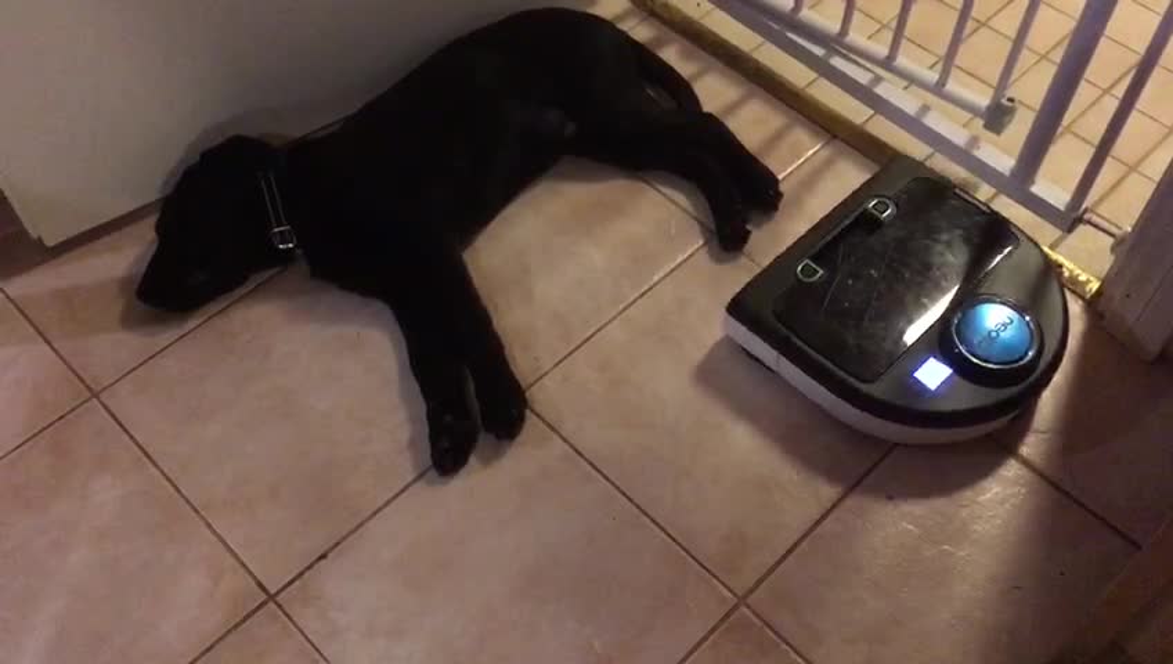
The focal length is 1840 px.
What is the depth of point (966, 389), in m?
1.784
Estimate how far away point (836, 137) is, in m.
2.076
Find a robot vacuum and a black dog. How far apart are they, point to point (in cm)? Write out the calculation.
Robot vacuum: at (909, 313), depth: about 183.2 cm
Black dog: at (448, 191), depth: about 191.4 cm
Offset across the image: about 48.1 cm
Depth offset = 191.4 - 183.2 = 8.2 cm
Total distance = sqrt(offset across the image^2 + depth offset^2) = sqrt(48.1^2 + 8.2^2) = 48.8 cm
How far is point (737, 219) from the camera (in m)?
1.965
